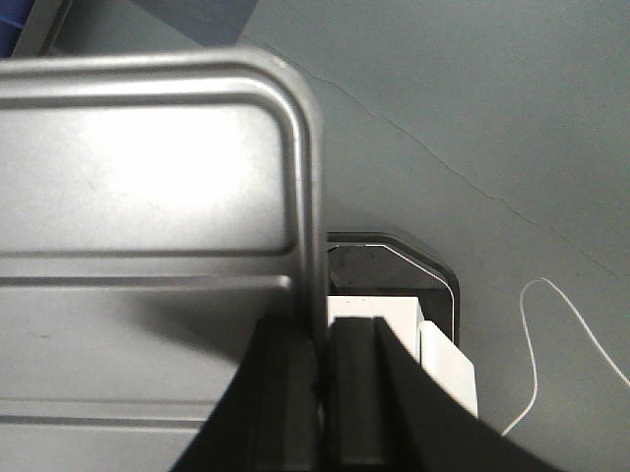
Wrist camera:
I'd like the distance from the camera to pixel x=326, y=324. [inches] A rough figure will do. 4
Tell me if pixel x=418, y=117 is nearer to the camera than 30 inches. No
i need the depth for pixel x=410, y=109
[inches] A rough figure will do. 36
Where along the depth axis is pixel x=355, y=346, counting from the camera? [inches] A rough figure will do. 4
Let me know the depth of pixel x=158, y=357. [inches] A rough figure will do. 4
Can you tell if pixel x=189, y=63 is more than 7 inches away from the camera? No
